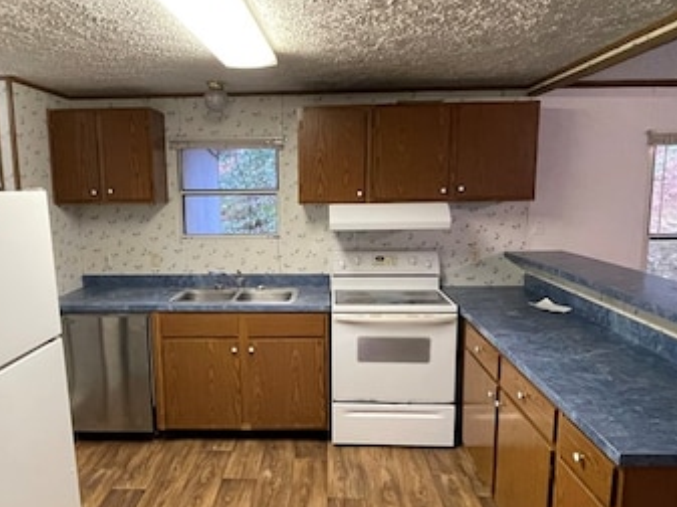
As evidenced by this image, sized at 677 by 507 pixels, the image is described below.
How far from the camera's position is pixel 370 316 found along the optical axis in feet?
10.3

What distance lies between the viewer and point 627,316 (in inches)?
98.5

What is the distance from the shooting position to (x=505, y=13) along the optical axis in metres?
2.09

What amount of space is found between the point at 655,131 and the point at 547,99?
0.74 meters

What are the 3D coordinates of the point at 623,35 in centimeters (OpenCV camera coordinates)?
(122, -94, 243)

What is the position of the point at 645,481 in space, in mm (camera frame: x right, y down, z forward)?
(828, 623, 1487)

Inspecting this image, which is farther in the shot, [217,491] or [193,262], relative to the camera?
[193,262]

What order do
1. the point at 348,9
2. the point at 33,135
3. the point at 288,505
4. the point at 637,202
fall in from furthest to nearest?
the point at 637,202, the point at 33,135, the point at 288,505, the point at 348,9

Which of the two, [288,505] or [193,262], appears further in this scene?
[193,262]

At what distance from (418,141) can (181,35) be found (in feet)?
5.43

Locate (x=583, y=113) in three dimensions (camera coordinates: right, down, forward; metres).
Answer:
(1.63, -0.93, 3.73)

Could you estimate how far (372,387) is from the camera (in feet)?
10.6

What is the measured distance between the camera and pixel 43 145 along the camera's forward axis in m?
3.34

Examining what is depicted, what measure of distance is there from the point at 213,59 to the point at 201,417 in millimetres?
2142

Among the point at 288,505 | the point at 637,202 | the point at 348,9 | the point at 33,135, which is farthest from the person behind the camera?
the point at 637,202

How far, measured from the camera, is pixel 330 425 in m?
3.33

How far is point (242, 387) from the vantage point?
3308mm

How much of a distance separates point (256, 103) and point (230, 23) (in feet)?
6.09

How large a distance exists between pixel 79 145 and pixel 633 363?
331 centimetres

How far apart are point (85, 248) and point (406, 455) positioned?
2.64 metres

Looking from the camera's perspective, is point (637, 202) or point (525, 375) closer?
point (525, 375)

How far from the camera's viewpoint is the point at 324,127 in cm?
338

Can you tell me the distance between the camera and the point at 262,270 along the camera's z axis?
3.86m
